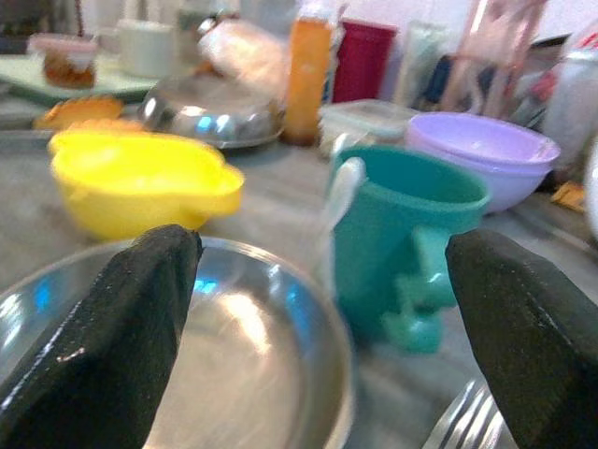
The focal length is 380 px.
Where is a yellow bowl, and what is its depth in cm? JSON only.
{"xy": [137, 167], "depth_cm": 28.3}
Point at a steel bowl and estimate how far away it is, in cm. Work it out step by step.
Location: (235, 123)
Edges: (147, 93), (281, 128)
Apparent size = sqrt((281 - 147)**2 + (128 - 93)**2) = 138 px
True size ~ 16.0 cm
Depth = focal length * true size / apparent size = 380 * 16.0 / 138 = 44.1 cm
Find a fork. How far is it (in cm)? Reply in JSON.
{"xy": [465, 430], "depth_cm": 16.7}
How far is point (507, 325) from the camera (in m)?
0.07
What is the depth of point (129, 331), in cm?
6.0
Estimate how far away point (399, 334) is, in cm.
16.6
